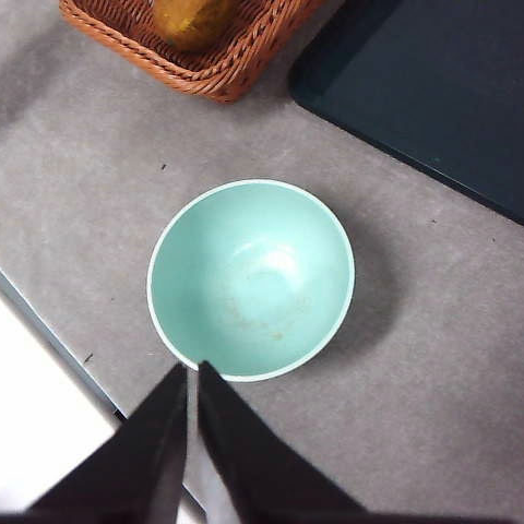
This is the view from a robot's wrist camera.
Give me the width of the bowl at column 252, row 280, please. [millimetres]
118
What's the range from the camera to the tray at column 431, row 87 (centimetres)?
33.4
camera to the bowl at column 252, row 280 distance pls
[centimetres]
33.4
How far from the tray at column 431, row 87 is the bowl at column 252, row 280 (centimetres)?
17.7
